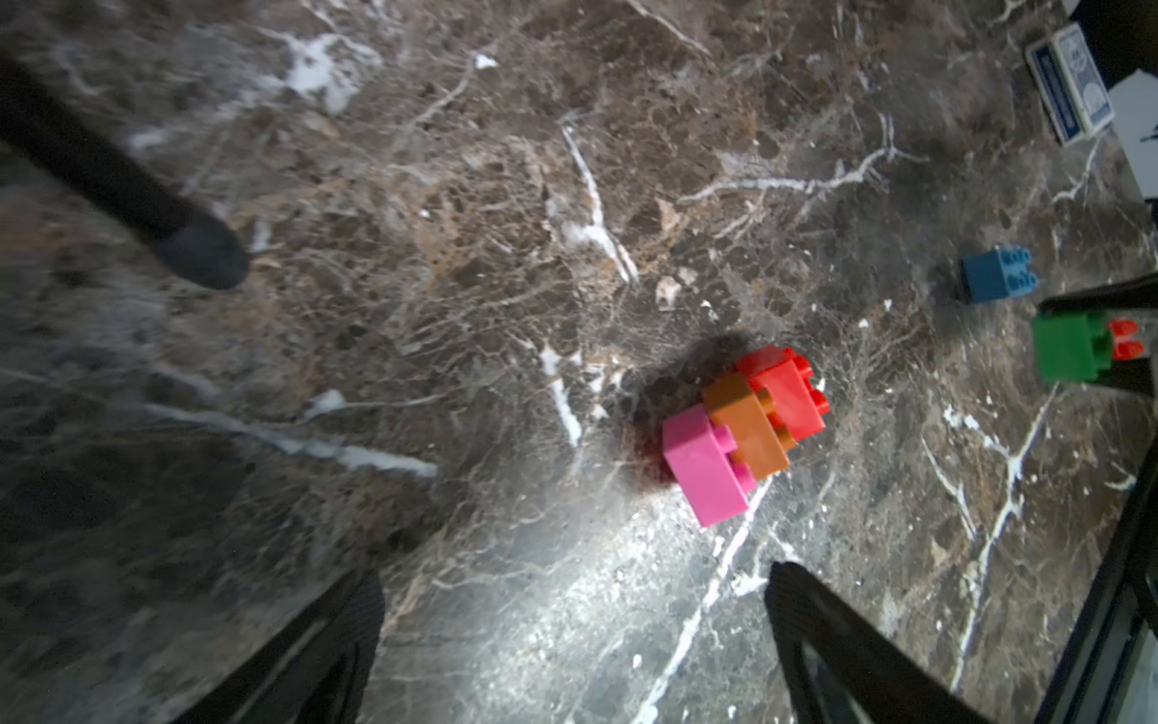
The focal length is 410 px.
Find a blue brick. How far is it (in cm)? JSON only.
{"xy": [995, 273], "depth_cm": 27.4}
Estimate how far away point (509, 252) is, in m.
0.165
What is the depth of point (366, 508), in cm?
13.5
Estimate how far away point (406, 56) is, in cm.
16.0
